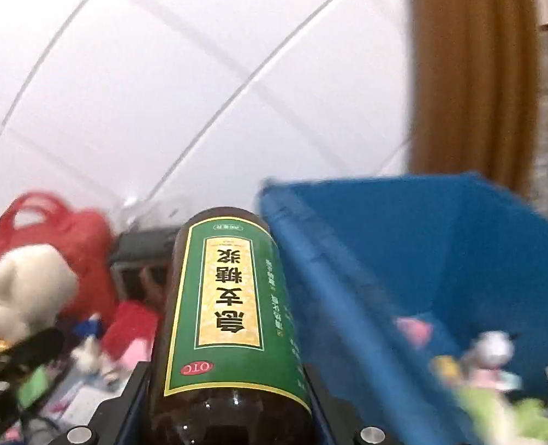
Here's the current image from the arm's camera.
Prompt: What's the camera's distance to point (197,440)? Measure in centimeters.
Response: 6.5 centimeters

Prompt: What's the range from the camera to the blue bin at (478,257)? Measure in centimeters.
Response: 51.7 centimeters

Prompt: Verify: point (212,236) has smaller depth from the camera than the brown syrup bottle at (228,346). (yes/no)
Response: no

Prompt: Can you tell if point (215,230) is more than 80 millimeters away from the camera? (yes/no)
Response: yes

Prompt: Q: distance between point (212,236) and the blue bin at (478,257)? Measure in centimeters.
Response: 55.2 centimeters

